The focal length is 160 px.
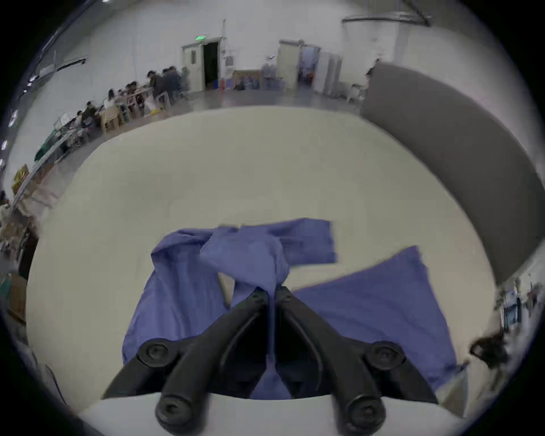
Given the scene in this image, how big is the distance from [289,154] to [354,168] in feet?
0.676

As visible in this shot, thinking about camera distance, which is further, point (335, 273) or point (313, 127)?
point (313, 127)

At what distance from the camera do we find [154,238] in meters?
0.250

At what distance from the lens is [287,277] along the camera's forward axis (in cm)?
21.3

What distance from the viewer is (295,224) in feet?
0.884

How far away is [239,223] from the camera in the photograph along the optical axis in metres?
0.287

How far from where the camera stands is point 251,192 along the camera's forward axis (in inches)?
13.28

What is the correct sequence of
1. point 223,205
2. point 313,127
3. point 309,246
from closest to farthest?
point 309,246
point 223,205
point 313,127

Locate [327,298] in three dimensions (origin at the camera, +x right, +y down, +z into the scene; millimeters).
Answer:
(67, 96, 172)

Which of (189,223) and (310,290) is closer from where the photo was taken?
(310,290)

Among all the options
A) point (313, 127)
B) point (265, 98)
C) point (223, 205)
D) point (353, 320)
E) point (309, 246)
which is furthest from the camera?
point (265, 98)

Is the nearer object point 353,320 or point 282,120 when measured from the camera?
point 353,320

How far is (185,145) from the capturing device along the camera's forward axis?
47.7 centimetres

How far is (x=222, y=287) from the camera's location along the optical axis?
0.625 feet

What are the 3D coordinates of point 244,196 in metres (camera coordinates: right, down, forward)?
(-0.058, -0.047, 0.330)

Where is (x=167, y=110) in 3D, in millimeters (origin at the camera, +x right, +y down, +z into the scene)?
(-2744, -2837, 2992)

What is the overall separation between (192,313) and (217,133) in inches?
23.38

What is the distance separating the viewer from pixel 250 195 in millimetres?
332

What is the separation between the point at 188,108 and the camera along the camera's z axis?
9.802 ft

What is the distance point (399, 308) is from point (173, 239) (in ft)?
1.245

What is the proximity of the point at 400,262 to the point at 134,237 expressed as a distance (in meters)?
0.490

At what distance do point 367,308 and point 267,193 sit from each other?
0.909 feet

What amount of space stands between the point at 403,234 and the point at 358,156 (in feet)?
1.074
